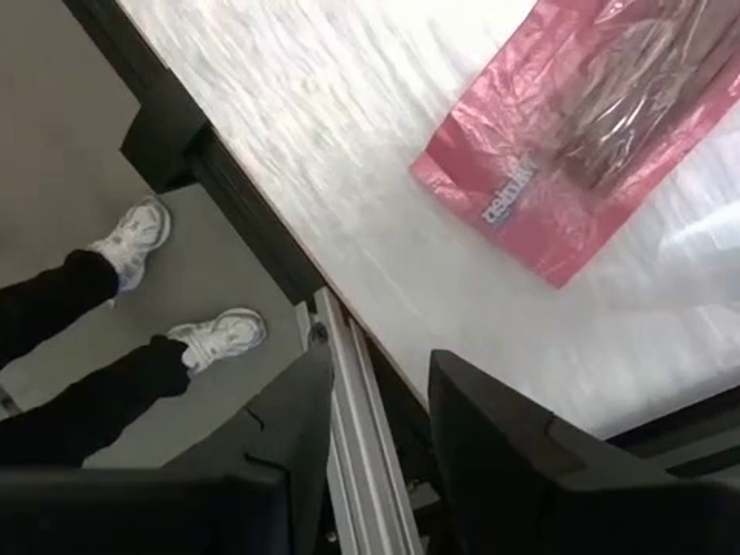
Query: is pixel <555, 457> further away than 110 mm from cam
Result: nope
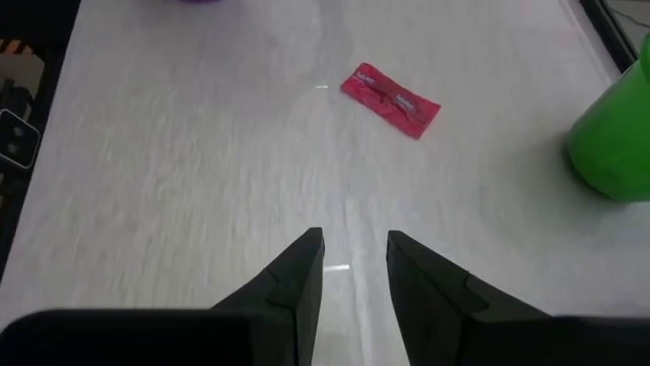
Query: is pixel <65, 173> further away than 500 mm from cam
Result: nope
